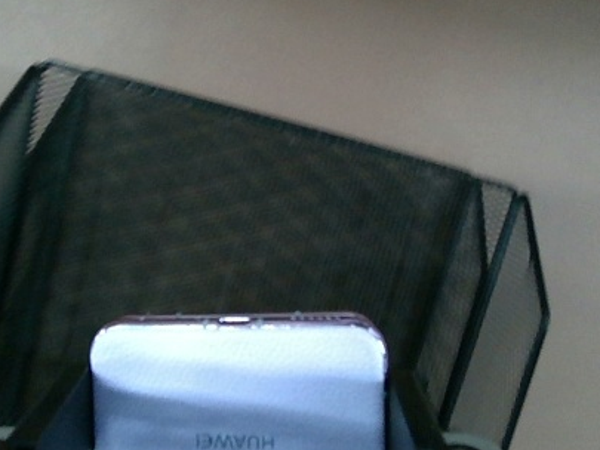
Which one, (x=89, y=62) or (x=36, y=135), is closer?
(x=36, y=135)

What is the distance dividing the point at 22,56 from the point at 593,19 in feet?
1.114

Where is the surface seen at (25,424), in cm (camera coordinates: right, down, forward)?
(-5.9, 4.3, 12.4)

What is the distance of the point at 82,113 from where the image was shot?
322mm

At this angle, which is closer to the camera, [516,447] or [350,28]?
[350,28]

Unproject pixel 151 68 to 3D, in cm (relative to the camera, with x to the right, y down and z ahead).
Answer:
(-8.7, -9.1, 32.6)

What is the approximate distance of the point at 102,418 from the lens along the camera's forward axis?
0.480 feet

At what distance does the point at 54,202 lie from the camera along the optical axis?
0.329m

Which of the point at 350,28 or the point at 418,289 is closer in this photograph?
the point at 350,28

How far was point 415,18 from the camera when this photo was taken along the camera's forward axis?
333 mm

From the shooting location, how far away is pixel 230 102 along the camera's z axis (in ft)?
1.096

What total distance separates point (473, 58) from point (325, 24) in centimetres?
9.2

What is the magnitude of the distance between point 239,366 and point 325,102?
22.3 cm

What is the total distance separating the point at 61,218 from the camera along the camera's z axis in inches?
13.19

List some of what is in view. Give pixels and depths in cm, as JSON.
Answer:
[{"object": "phone", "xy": [237, 422], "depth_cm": 14.8}]

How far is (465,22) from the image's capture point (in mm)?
336

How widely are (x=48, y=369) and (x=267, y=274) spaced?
14.5 centimetres

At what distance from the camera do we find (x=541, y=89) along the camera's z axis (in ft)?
1.141
